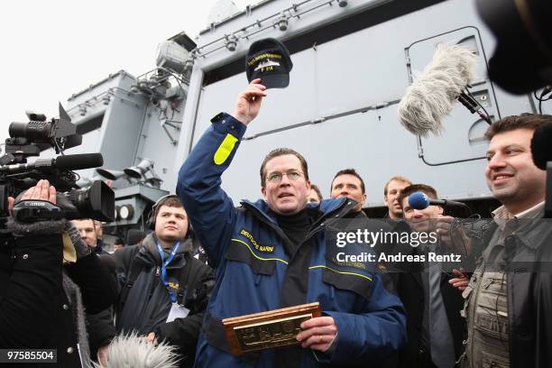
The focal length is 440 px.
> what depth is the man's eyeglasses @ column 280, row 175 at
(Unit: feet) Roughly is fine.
6
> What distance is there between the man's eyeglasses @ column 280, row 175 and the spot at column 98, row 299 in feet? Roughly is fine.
3
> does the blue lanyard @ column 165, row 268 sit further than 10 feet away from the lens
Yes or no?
No.
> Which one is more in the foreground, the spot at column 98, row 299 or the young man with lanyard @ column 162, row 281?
spot at column 98, row 299
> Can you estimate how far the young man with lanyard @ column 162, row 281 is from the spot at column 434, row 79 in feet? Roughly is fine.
6
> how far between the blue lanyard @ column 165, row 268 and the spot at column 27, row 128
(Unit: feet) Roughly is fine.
3
